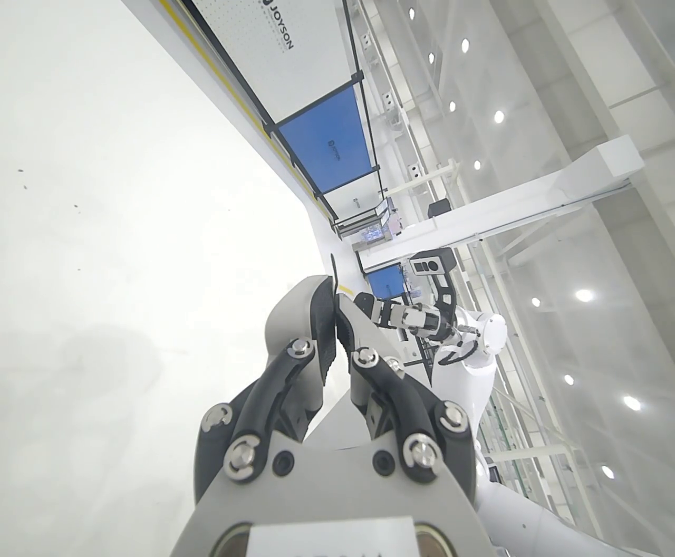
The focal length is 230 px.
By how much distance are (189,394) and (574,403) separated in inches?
200.00

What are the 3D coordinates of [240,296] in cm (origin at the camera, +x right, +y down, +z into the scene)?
(-12.5, 1.9, 32.4)

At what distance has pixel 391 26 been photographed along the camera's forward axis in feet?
13.046

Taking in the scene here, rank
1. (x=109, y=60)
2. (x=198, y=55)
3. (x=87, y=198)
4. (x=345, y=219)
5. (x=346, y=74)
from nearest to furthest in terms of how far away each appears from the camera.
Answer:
(x=87, y=198) < (x=109, y=60) < (x=198, y=55) < (x=346, y=74) < (x=345, y=219)

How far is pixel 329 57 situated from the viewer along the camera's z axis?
1420 millimetres

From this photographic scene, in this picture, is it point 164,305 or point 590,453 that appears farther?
point 590,453

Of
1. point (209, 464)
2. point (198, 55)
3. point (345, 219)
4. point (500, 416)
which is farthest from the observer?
point (500, 416)

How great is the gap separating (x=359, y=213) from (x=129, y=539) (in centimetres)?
321.5

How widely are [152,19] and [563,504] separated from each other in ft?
23.139

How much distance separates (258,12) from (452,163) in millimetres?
3600

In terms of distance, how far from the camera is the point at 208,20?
118.2cm

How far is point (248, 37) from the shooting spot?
1266 millimetres

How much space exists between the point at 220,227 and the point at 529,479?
6028 millimetres

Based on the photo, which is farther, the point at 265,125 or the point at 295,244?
the point at 265,125

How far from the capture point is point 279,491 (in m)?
0.052

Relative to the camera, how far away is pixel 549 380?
12.083ft

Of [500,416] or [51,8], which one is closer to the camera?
[51,8]

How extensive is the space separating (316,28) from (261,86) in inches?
17.20

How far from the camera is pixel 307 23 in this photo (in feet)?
4.148

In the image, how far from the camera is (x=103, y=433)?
5.91 inches

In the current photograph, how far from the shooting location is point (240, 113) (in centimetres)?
150.6

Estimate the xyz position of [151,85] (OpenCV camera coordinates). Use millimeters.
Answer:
(-207, -228, 270)

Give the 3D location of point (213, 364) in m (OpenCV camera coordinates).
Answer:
(-0.124, 0.086, 0.246)
